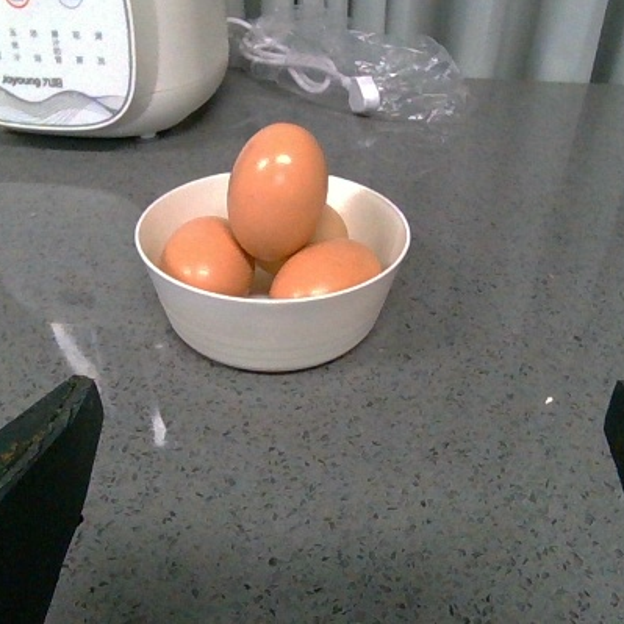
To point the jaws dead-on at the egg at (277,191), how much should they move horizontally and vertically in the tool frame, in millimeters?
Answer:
In the tool frame, pointing the fingers straight at the egg at (277,191) calls for a shift of 15 mm to the left and 35 mm down.
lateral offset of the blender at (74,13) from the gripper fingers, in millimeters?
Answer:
Looks like 152 mm to the left.
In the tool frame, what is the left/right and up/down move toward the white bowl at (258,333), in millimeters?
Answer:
It's 21 mm to the left and 74 mm down in the gripper's frame.
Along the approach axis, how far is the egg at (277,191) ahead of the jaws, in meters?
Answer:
It's 0.158 m.
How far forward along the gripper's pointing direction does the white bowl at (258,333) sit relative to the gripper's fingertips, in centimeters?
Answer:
Around 11.5 cm to go.
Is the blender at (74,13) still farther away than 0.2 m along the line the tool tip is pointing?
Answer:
yes
